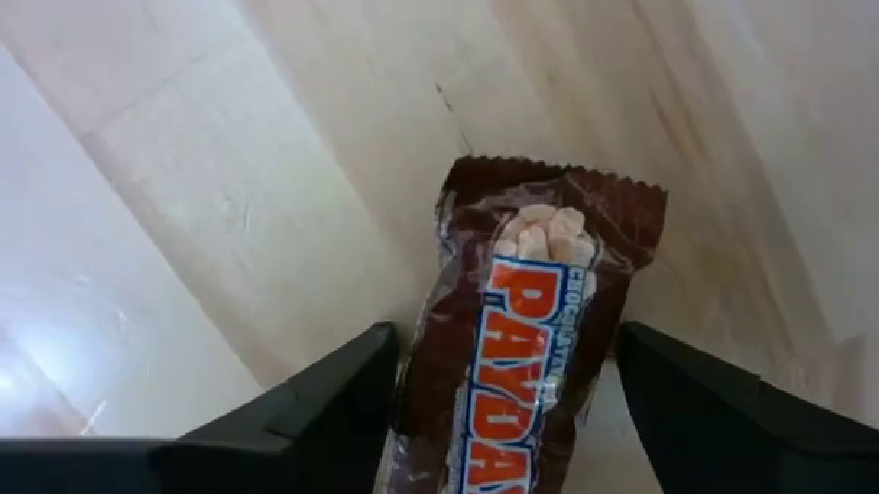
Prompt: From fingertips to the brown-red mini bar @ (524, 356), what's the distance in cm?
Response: 2.7

